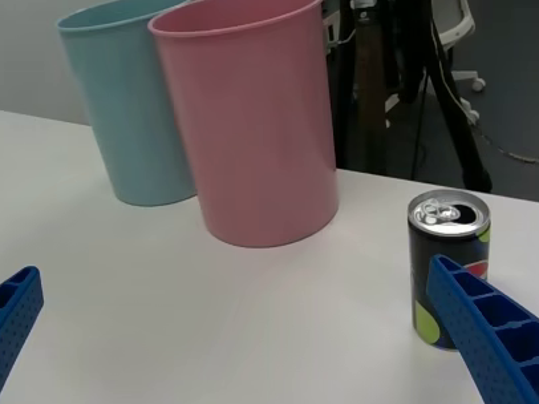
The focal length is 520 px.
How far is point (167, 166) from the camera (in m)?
0.60
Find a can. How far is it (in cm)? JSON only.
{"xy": [460, 226], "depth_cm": 33.2}
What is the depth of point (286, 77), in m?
0.44
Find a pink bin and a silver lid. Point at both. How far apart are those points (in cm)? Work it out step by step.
Pink bin: pixel (250, 93), depth ≈ 43.7 cm
Silver lid: pixel (436, 211), depth ≈ 35.2 cm
Offset in the image plane ≈ 15.0 cm
Depth offset = 43.7 - 35.2 = 8.5 cm
Straight-line distance = √(offset in the image plane² + depth offset²) = √(15.0² + 8.5²) = 17.2 cm
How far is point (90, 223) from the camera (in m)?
0.61
